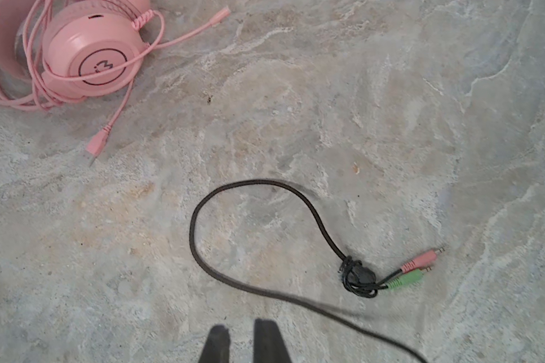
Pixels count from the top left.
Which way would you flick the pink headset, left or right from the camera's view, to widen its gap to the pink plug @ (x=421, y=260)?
left
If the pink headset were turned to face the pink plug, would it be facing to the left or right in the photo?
right
